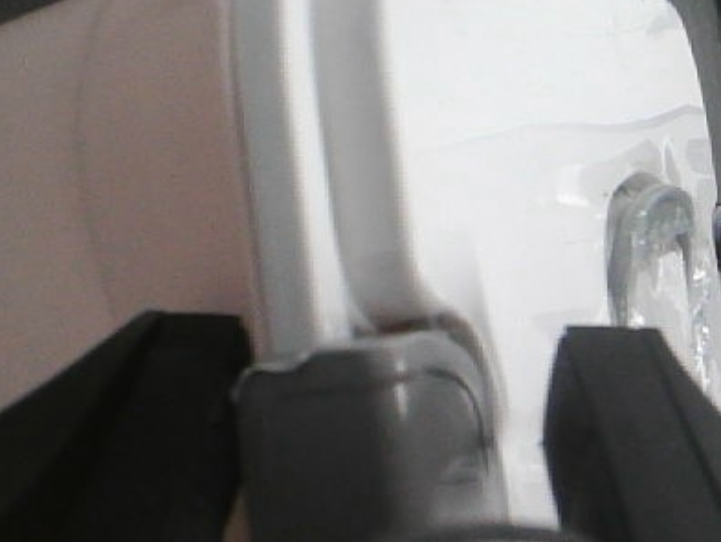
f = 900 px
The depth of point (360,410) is 10.0 cm.
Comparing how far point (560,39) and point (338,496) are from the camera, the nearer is point (338,496).
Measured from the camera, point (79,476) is 8.5 cm away.
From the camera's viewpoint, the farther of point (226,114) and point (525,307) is point (525,307).
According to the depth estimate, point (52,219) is 15.2 cm from the camera.
